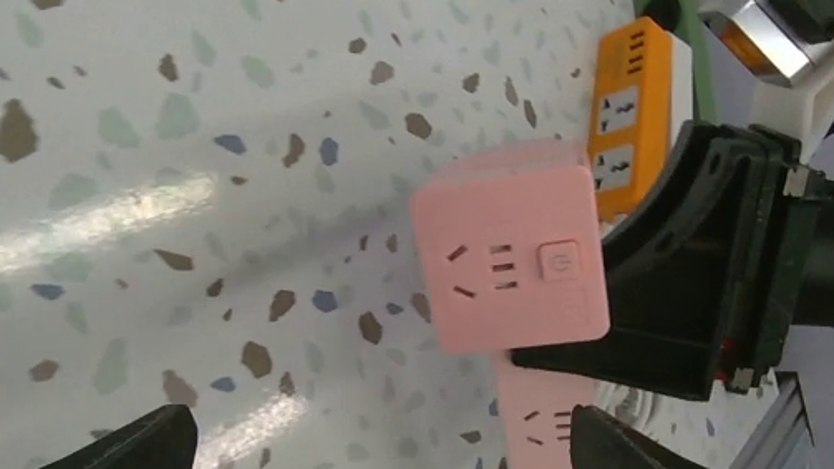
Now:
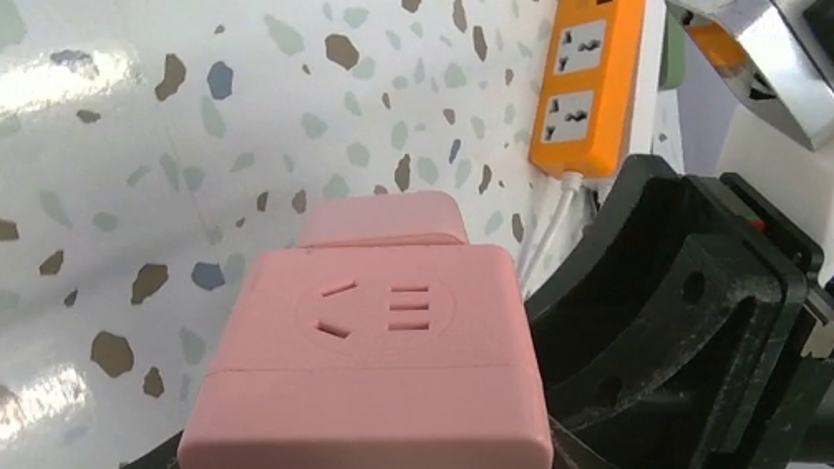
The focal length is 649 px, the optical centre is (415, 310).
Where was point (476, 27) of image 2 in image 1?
[526, 101]
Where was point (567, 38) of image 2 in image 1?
[606, 104]
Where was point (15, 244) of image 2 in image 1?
[191, 273]
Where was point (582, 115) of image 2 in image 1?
[625, 165]
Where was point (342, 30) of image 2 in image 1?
[417, 110]
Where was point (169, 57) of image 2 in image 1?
[293, 136]
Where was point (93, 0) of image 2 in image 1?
[241, 99]
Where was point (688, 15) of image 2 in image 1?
moved
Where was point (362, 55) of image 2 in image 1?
[434, 128]
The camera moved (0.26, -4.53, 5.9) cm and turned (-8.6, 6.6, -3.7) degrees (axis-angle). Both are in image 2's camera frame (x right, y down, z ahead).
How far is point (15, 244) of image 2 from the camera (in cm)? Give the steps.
Same point in image 1: (191, 273)
Lens distortion: small
With the camera's turn undone = (191, 273) rotated by (8.6, -6.6, 3.7) degrees = (104, 151)
Disparity in y = 151 - 244 = -93 px
Pixels from centre = 151 - 310 = -159 px
Depth = (focal length · move down - pixels from centre · move ahead) / disparity = (649 · (-4.53) - (-159) · 5.9) / (-93) = (-2939.97 - (-938.1)) / (-93) = -2001.87 / (-93) = 21.5 cm
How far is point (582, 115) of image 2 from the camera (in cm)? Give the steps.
Same point in image 1: (625, 165)
Lens distortion: small
With the camera's turn undone = (625, 165) rotated by (8.6, -6.6, 3.7) degrees = (564, 77)
Disparity in y = 77 - 115 = -38 px
Pixels from centre = 77 - 310 = -233 px
Depth = (focal length · move down - pixels from centre · move ahead) / disparity = (649 · (-4.53) - (-233) · 5.9) / (-38) = (-2939.97 - (-1374.7)) / (-38) = -1565.27 / (-38) = 41.2 cm
